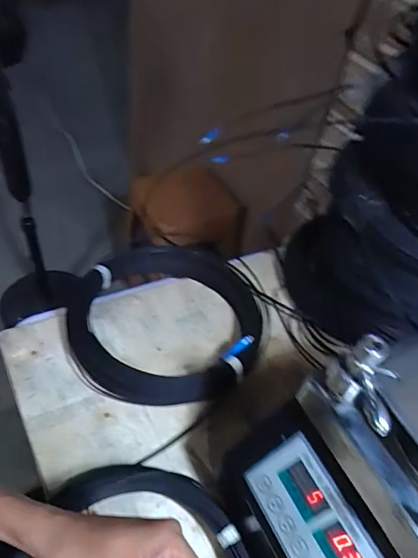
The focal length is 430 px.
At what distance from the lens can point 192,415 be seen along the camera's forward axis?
584 millimetres

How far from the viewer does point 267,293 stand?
774mm

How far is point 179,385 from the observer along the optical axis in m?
0.589

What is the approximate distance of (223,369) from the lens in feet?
1.983

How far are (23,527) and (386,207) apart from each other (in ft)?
1.835

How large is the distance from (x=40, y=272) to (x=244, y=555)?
63.75 inches

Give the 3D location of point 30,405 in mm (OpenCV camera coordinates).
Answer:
(-254, 178, 560)

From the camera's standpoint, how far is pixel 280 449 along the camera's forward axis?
16.00 inches

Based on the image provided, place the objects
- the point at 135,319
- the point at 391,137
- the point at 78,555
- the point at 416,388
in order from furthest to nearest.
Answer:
the point at 135,319
the point at 391,137
the point at 416,388
the point at 78,555

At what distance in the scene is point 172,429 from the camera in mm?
568

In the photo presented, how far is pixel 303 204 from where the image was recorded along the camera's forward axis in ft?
4.195

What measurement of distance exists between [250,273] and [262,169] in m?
0.451

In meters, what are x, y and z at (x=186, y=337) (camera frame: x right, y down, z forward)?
(-0.039, 0.100, 0.694)

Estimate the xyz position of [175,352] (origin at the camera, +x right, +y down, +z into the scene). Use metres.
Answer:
(-0.055, 0.120, 0.669)

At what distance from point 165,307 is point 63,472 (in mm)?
319

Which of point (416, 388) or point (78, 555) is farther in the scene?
point (416, 388)

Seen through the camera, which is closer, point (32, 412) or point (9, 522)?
point (9, 522)

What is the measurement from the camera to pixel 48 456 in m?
0.503

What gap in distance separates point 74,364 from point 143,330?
124mm

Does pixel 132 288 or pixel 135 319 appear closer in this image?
pixel 135 319

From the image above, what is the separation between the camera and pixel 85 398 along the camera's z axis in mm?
582

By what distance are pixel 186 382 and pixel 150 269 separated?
0.266 metres

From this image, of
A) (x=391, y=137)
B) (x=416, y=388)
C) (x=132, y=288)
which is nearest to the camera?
(x=416, y=388)
